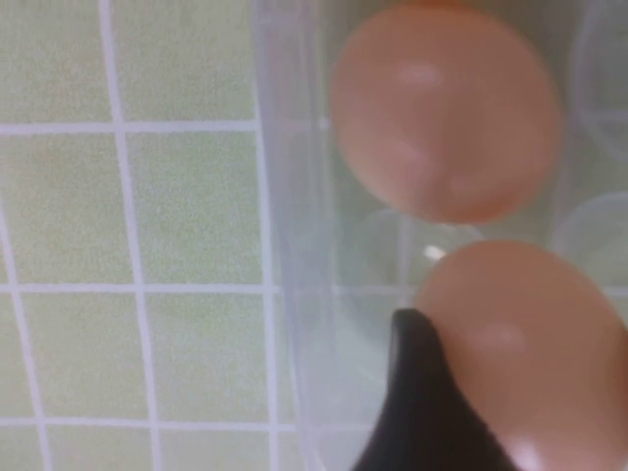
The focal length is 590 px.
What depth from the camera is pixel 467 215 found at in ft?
0.437

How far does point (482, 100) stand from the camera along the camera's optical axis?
12.3 centimetres

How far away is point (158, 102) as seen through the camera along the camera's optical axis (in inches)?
6.52

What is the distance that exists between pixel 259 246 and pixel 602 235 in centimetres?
9.6

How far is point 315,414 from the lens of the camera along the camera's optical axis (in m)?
0.192

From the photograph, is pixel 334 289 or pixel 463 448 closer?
pixel 463 448

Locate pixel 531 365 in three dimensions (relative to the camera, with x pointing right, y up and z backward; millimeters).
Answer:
(44, -24, -118)

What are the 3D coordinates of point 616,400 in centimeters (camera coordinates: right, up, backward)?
(6.1, -3.1, -11.7)

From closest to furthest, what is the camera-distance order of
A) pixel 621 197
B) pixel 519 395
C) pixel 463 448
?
pixel 463 448 < pixel 519 395 < pixel 621 197

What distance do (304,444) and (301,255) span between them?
0.067 m

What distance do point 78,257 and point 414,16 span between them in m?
0.122

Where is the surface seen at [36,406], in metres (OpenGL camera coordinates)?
(-0.091, -0.056, -0.203)

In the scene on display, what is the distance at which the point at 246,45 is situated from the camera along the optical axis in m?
0.158

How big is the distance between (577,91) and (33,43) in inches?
5.69

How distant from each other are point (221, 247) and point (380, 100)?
0.238ft

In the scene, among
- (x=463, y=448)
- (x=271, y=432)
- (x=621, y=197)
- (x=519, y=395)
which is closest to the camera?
(x=463, y=448)

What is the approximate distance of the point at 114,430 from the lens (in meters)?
0.203

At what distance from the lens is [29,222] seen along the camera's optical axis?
0.597 feet

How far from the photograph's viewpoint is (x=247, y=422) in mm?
197

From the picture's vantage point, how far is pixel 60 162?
0.175m

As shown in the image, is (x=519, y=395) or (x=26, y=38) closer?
(x=519, y=395)

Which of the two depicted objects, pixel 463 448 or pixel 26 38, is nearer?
pixel 463 448
